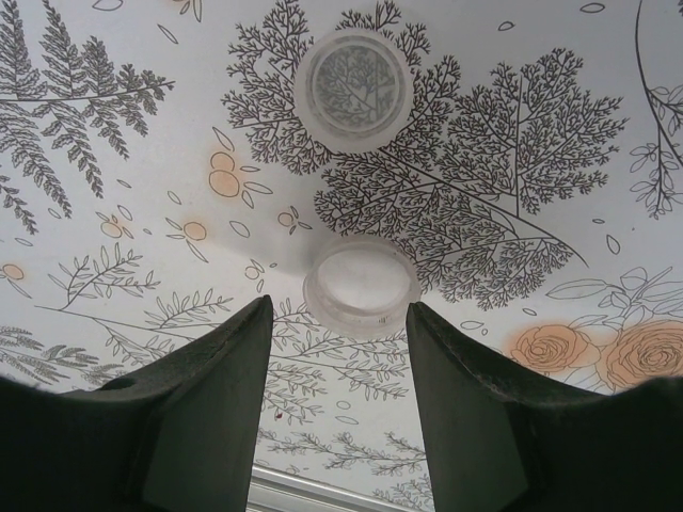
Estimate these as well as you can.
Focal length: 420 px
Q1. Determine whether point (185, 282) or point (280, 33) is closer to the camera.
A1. point (280, 33)

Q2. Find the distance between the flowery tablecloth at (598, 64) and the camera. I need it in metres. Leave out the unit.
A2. 0.115

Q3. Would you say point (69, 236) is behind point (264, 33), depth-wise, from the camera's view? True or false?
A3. True

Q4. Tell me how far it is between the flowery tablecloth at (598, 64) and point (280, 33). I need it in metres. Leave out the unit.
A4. 0.089

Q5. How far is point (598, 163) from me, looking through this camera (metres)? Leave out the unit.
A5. 0.129

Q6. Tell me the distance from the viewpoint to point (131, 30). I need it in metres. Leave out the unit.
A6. 0.123

